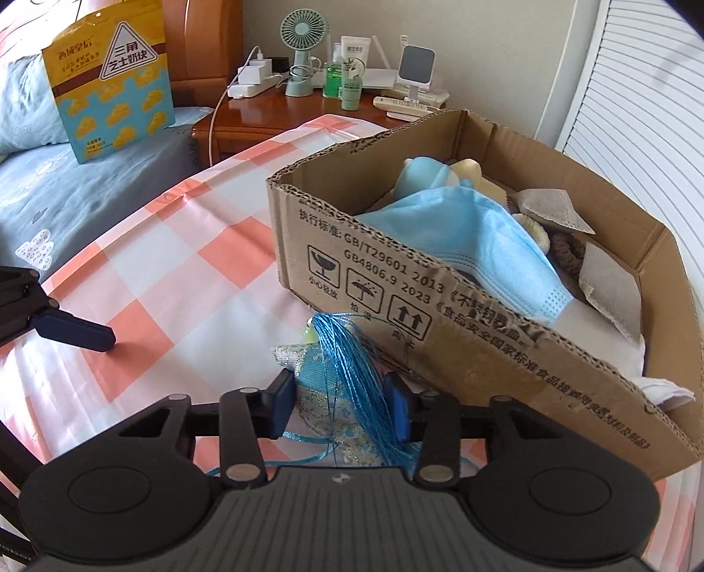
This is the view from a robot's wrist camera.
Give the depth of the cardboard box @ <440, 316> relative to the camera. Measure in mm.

Approx. 126 millimeters.

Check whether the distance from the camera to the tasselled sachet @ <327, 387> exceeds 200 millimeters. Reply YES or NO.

NO.

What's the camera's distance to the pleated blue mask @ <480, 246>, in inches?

Approx. 7.1 inches.

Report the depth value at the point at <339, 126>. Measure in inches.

Approx. 14.5 inches.

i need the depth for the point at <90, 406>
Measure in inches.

Approx. 5.7 inches.

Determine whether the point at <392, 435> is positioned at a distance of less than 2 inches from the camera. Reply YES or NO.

NO.

